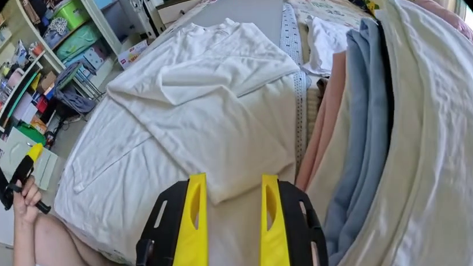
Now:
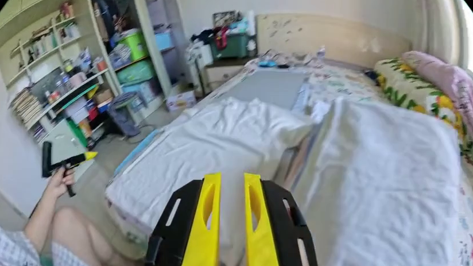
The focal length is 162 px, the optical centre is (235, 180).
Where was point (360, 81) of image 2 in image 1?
[347, 6]
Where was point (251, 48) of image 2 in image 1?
out of view
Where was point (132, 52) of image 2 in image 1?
[69, 21]
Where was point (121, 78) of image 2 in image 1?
[62, 53]
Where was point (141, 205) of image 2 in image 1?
[94, 209]
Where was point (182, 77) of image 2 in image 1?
[132, 29]
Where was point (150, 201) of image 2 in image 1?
[103, 200]
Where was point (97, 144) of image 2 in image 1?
[56, 136]
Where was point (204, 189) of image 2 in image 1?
moved
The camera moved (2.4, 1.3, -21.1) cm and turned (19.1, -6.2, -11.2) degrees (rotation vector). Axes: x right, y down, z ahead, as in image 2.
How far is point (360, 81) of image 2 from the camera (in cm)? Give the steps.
Same point in image 1: (347, 6)
Lens distortion: too large to triangulate
Depth ≈ 113.9 cm
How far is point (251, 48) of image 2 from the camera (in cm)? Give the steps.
Same point in image 1: out of view, so can't triangulate
Depth ≈ 181.2 cm
